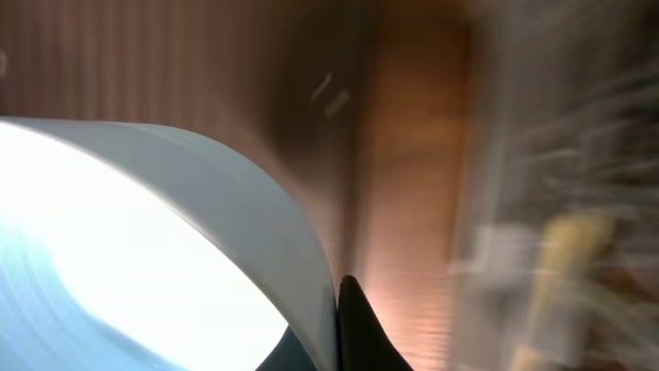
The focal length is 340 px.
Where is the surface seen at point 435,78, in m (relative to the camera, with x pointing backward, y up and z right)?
(-0.207, 0.065, 0.068)

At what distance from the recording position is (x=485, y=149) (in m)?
0.206

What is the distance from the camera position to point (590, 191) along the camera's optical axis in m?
0.195

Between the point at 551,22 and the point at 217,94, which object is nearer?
the point at 551,22

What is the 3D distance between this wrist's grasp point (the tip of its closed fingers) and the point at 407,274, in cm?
14.2

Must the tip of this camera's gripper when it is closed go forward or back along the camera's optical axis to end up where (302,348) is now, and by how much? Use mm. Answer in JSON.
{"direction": "back", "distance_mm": 36}

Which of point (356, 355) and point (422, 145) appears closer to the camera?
point (356, 355)

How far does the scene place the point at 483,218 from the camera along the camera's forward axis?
0.209 meters

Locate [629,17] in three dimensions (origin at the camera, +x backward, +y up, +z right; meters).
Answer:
(-0.186, 0.093, 0.170)

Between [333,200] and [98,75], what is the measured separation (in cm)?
19.7

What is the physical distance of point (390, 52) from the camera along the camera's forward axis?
0.209m

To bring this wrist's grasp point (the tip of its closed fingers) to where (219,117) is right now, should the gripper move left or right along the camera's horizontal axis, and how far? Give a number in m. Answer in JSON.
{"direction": "left", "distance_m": 0.074}

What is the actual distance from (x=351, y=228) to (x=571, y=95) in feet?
0.509

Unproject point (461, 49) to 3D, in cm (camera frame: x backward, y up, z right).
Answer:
(-20.2, 8.1, 8.2)

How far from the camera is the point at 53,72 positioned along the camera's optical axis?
0.821 feet

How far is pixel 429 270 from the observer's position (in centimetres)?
22.0

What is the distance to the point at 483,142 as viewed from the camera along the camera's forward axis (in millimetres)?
206

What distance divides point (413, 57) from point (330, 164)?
8.5cm

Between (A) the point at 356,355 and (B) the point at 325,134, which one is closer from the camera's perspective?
(A) the point at 356,355

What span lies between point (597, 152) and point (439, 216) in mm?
97

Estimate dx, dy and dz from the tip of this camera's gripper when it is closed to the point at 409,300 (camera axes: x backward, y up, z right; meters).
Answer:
(-0.129, -0.043, 0.056)

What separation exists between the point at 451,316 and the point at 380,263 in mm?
57

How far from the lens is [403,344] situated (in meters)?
0.224

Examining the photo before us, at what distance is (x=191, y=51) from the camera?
233 millimetres

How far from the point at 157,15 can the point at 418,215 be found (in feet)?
0.751
